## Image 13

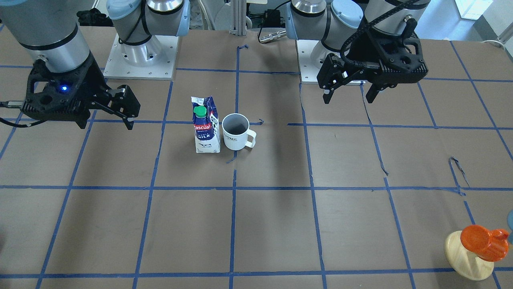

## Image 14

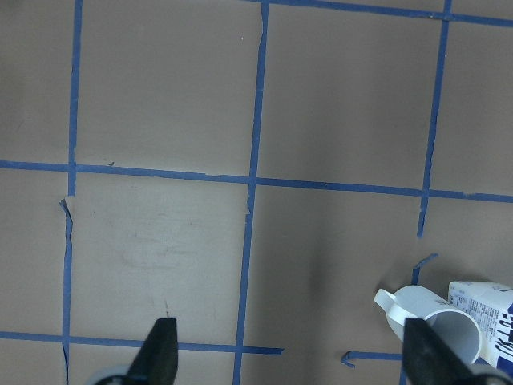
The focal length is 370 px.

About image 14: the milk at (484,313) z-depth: 45 cm
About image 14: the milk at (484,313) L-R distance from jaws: 26 cm to the right
